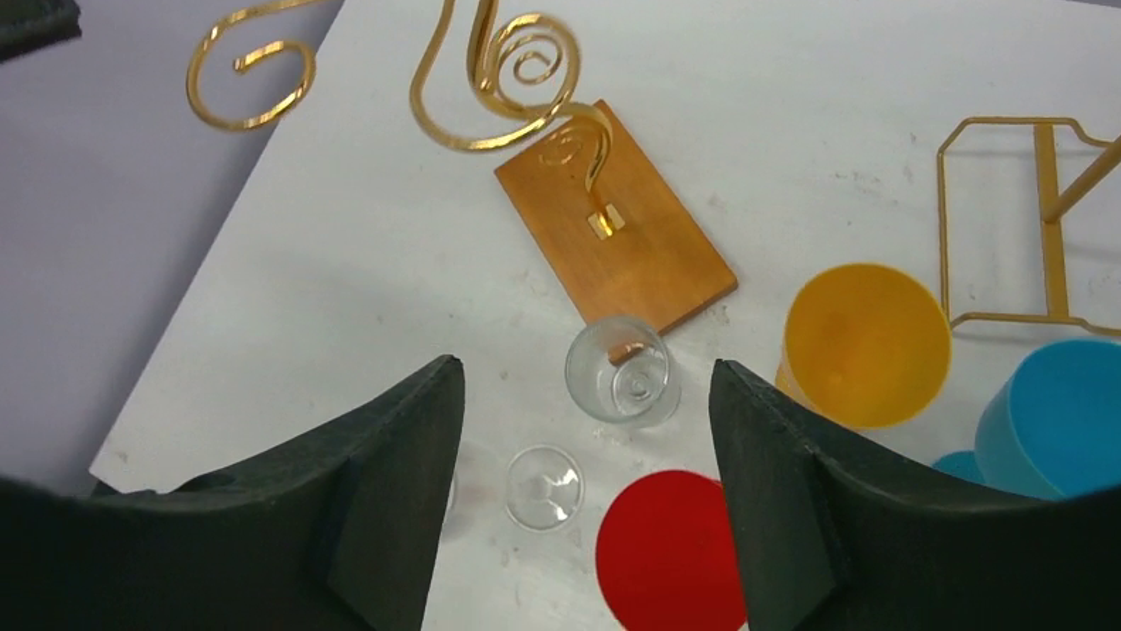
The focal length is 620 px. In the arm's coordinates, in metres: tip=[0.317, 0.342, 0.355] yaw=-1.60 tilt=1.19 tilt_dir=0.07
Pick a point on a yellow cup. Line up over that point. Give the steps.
Yellow cup: at (865, 362)
Where the gripper would land: (700, 448)
Gap right in the picture ≈ 0.103 m
Gap up in the picture ≈ 0.037 m
Picture right, in the arm's axes = (cos(yaw), sin(yaw)) = (cos(-1.60), sin(-1.60)) = (-0.029, -1.000)
Picture up, in the arm's axes = (-sin(yaw), cos(yaw)) = (1.000, -0.029)
Move = gap right × picture right + gap up × picture up = 0.103 × (-0.029, -1.000) + 0.037 × (1.000, -0.029) = (0.034, -0.104) m
Target = tip + move = (0.317, 0.342) + (0.034, -0.104) = (0.351, 0.238) m
Length of the move = √(0.034² + (-0.104)²) = 0.109 m
Lined up before moving (within 0.02 m)? 0.109 ≥ 0.02, so no
